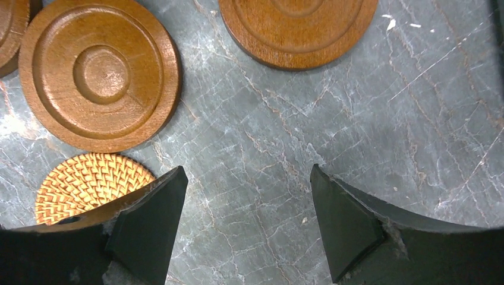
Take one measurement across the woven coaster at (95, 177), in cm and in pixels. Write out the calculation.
Actual size ≈ 8.2 cm
Edges: (36, 200), (136, 163)
Apparent size = √((136 - 36)² + (200 - 163)²) = 107 px
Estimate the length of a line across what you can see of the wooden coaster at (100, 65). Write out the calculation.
Actual size ≈ 11.0 cm
Edges: (20, 76), (180, 76)
Apparent size = 180 - 20 = 160 px
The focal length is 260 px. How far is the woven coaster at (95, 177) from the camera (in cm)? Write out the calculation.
Depth = focal length × actual size / apparent size = 260 × 8.2 / 107 = 19.9 cm
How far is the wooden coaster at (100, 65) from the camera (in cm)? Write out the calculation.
Depth = focal length × actual size / apparent size = 260 × 11.0 / 160 = 17.9 cm
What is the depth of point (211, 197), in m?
0.198
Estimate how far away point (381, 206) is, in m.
0.088
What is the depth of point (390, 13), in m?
0.183
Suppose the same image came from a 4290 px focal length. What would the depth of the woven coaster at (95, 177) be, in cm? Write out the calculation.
Depth = focal length × actual size / apparent size = 4290 × 8.2 / 107 = 328.8 cm
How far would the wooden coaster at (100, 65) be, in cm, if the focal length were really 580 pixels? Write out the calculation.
Depth = focal length × actual size / apparent size = 580 × 11.0 / 160 = 39.9 cm
